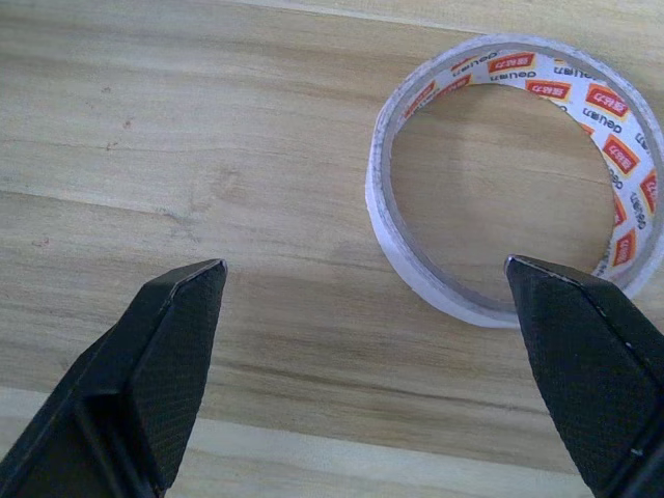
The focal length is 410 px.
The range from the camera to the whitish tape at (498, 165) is 140 millimeters.
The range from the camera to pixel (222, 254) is 131 millimeters.
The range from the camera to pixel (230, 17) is 151 millimeters.
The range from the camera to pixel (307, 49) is 148 millimeters.
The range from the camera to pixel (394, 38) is 149 millimeters.
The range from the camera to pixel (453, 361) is 124 millimeters.
